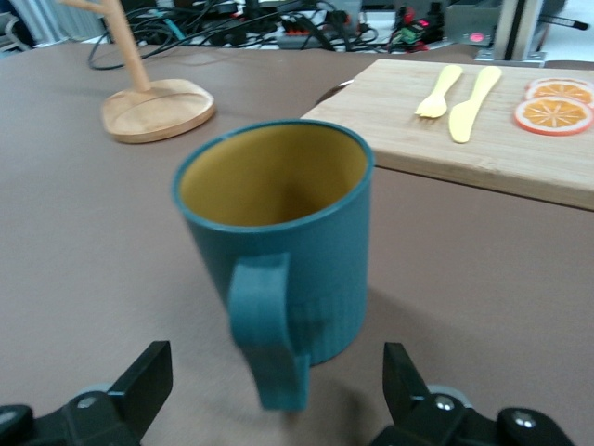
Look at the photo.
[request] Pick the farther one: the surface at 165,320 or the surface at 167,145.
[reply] the surface at 167,145
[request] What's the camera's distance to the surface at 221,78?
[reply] 573 mm
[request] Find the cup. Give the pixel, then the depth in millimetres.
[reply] 306,233, 123 mm
